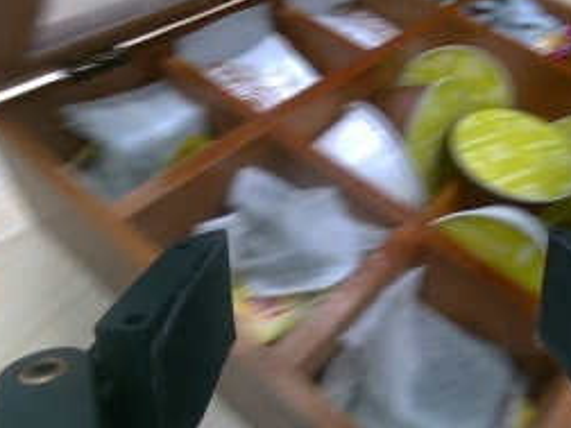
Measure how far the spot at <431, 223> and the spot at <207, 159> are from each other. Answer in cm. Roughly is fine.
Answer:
7 centimeters
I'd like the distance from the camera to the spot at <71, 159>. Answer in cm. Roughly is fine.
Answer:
18 centimeters
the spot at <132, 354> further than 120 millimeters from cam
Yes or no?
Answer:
no
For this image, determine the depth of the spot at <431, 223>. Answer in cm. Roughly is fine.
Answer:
15 centimeters
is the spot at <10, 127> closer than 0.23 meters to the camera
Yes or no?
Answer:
yes
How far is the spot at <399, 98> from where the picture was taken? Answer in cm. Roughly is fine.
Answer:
20 centimeters
